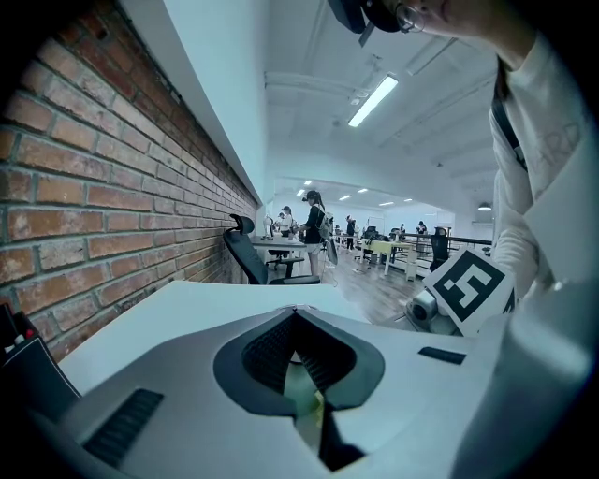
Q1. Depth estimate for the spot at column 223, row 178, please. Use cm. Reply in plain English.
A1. The spot at column 223, row 178 has a depth from the camera of 96.4 cm.

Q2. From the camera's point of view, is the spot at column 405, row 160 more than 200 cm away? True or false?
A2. true

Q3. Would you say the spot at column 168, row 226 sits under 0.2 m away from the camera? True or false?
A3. false

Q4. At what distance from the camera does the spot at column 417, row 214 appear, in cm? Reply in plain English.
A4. The spot at column 417, row 214 lies at roughly 435.6 cm from the camera.

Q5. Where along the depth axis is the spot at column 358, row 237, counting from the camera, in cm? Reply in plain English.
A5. The distance from the camera to the spot at column 358, row 237 is 480.1 cm.

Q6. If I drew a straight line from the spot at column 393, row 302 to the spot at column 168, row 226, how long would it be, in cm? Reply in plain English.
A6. Measured in 3D, the distance from the spot at column 393, row 302 to the spot at column 168, row 226 is 288.4 cm.

